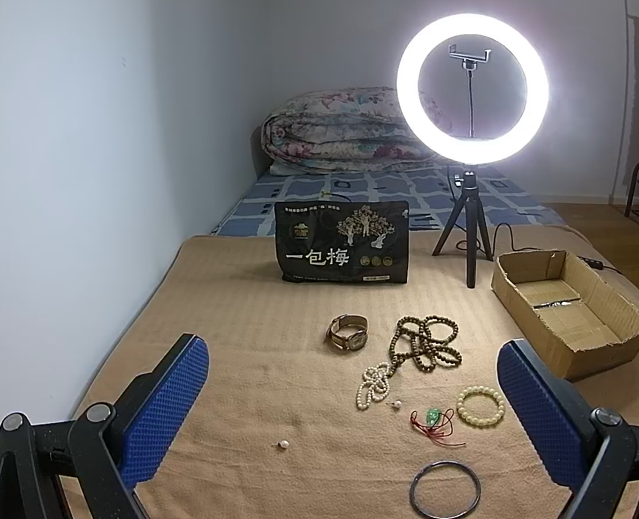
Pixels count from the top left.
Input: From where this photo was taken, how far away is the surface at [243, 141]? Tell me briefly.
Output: About 1195 millimetres from the camera.
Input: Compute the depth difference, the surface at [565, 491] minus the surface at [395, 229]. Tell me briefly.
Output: Something like -353 millimetres.
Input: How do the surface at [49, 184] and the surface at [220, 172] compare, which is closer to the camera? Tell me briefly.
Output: Looks like the surface at [49, 184].
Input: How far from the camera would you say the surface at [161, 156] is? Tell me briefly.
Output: Depth: 663 millimetres.
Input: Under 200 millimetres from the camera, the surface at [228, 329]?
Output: nope
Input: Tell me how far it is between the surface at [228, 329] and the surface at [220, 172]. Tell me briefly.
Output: 616 millimetres
